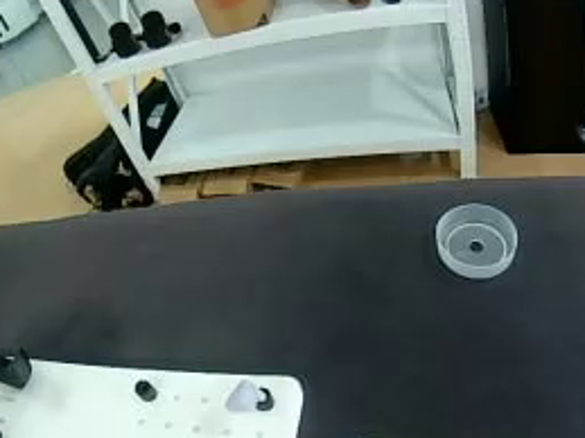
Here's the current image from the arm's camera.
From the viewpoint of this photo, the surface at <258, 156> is 158.3 cm away.
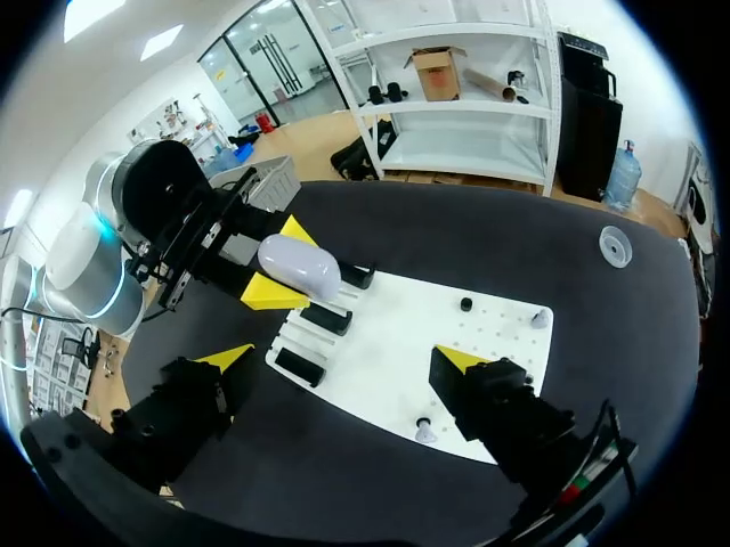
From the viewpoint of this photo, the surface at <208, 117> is 309.8 cm away.
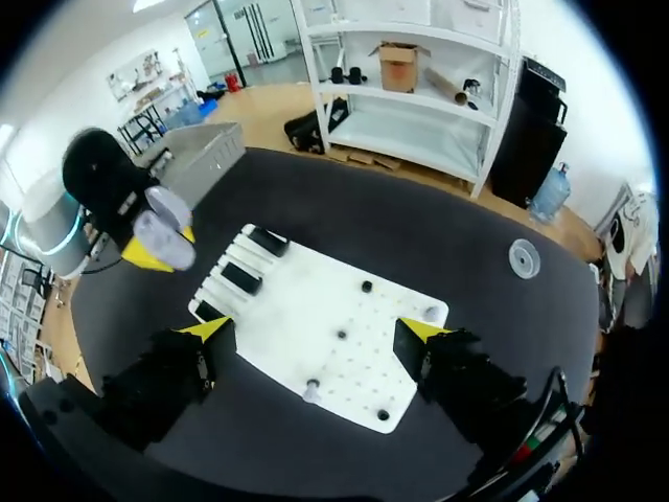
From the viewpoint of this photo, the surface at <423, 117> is 139.8 cm away.
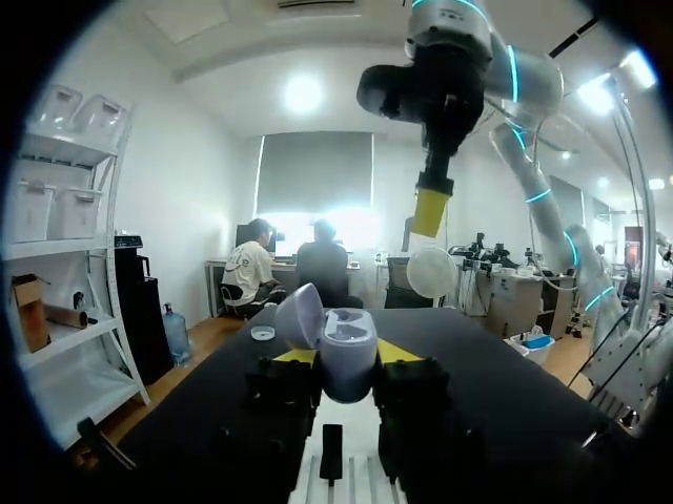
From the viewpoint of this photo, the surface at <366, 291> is 266.3 cm away.
